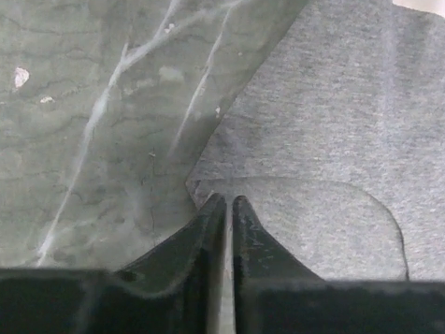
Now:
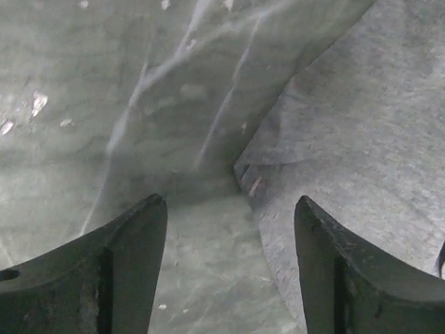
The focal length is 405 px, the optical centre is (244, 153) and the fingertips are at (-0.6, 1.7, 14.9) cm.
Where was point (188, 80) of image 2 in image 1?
[166, 62]
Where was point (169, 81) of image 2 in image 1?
[148, 62]
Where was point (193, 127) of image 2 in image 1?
[171, 109]
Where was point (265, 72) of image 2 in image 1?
[237, 58]
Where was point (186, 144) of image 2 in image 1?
[163, 126]
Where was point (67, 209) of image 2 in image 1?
[42, 193]
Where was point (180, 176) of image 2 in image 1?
[157, 159]
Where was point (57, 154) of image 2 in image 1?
[35, 133]
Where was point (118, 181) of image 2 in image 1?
[95, 163]
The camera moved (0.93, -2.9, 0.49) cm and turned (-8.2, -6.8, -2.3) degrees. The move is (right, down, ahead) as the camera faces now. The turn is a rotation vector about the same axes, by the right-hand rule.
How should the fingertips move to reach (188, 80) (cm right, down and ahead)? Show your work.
Same point in image 1: (166, 62)
Lens distortion: small
Corrected for the turn = (166, 62) rotated by (8.2, 6.8, 2.3) degrees = (218, -2)
Parallax in y = -2 - 80 = -82 px
Pixels from centre = -2 - 153 = -155 px
Depth = (focal length · move down - pixels from centre · move ahead) / parallax = (405 · (-2.9) - (-155) · 0.49) / (-82) = (-1174.5 - (-75.95)) / (-82) = -1098.55 / (-82) = 13.4 cm
Right of the camera = (x - centre x) · depth / focal length = (188 - 244) · 13.4 / 405 = -1.9 cm
Down from the camera = (y - centre y) · depth / focal length = (80 - 153) · 13.4 / 405 = -2.4 cm
Offset = (right, down, depth) - fingertips = (-1.9, -2.4, 13.4) - (-0.6, 1.7, 14.9) = (-1.3, -4.1, -1.5) cm
Is that point where the fingertips would close? no
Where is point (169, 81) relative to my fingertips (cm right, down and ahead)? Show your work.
Same point in image 1: (148, 62)
Lens distortion: small
Corrected for the turn = (148, 62) rotated by (8.2, 6.8, 2.3) degrees = (200, -2)
Parallax in y = -2 - 81 = -83 px
Pixels from centre = -2 - 153 = -155 px
Depth = (focal length · move down - pixels from centre · move ahead) / parallax = (405 · (-2.9) - (-155) · 0.49) / (-83) = (-1174.5 - (-75.95)) / (-83) = -1098.55 / (-83) = 13.2 cm
Right of the camera = (x - centre x) · depth / focal length = (169 - 244) · 13.2 / 405 = -2.4 cm
Down from the camera = (y - centre y) · depth / focal length = (81 - 153) · 13.2 / 405 = -2.3 cm
Offset = (right, down, depth) - fingertips = (-2.4, -2.3, 13.2) - (-0.6, 1.7, 14.9) = (-1.8, -4.0, -1.7) cm
Is that point where the fingertips would close? no
